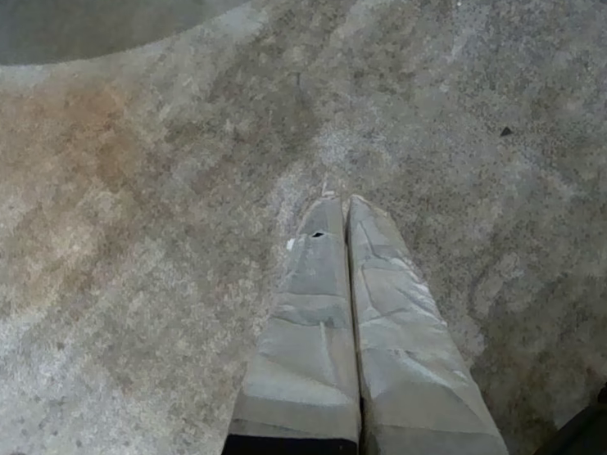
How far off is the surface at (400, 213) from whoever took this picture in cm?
62.0 centimeters
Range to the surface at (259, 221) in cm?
62.5 centimeters
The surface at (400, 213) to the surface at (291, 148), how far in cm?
15.1 centimeters
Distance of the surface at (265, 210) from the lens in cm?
62.7 centimeters
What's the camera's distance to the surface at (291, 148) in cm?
63.6 centimeters
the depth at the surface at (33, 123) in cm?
64.7 centimeters
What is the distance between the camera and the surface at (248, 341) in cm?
60.7 centimeters
